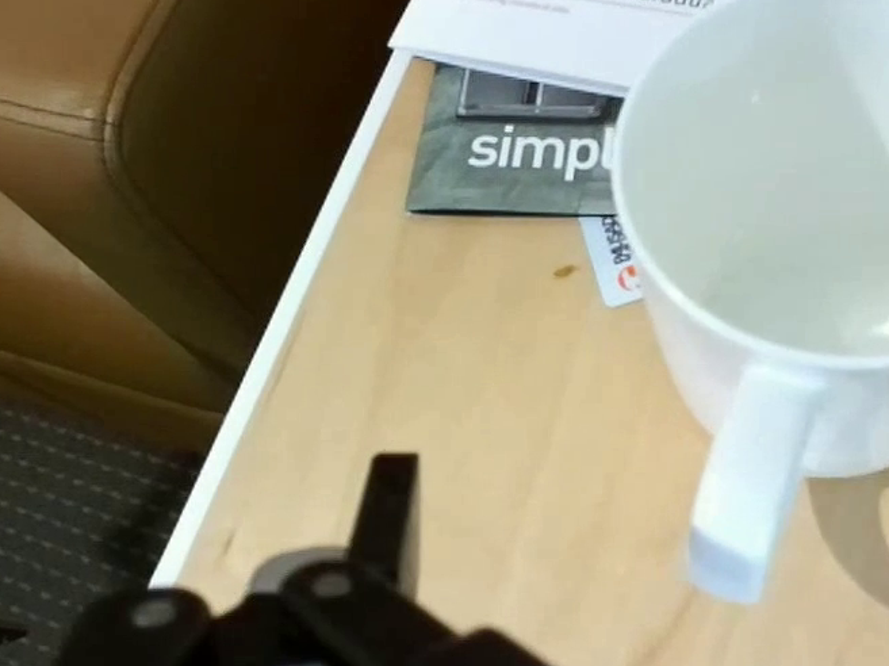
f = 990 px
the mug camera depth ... 23.9 cm
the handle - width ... 1.6 cm
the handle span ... 4.2 cm
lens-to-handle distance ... 17.3 cm
